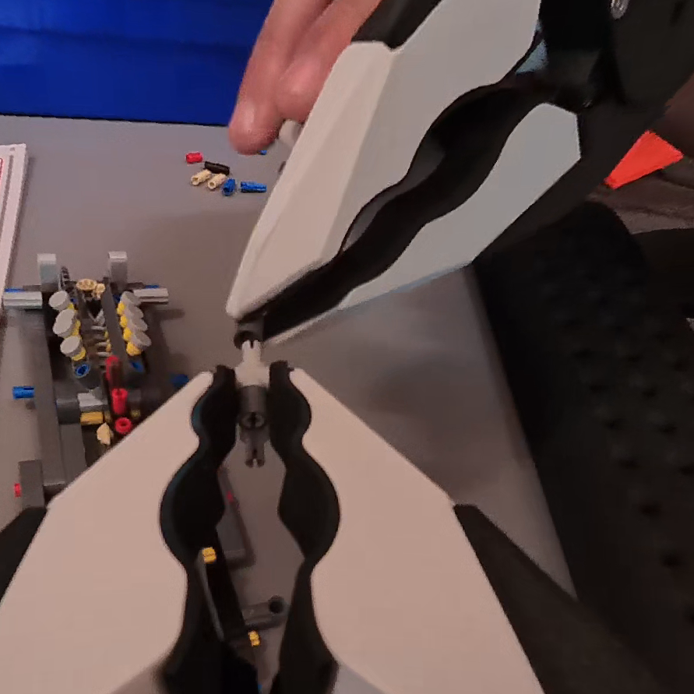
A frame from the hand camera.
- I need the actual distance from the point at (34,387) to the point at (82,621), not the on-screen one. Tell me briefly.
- The distance from the point at (34,387) to the point at (82,621) is 7.6 inches.
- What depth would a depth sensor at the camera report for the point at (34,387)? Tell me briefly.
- From the viewpoint of this photo, the point at (34,387) is 9.3 inches away.
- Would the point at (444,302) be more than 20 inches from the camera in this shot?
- No.
